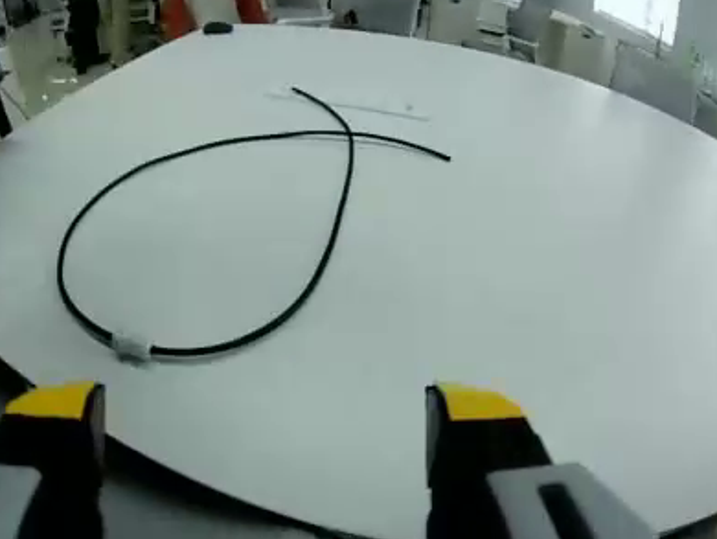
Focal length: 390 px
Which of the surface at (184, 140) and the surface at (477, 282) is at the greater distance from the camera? surface at (184, 140)
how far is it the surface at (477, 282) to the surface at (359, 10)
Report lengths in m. 1.50
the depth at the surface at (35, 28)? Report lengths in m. 3.13
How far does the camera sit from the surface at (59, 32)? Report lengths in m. 3.19
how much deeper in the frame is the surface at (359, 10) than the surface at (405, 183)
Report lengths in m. 0.92
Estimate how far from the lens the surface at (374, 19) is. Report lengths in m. 1.35
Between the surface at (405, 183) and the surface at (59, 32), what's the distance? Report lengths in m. 5.54
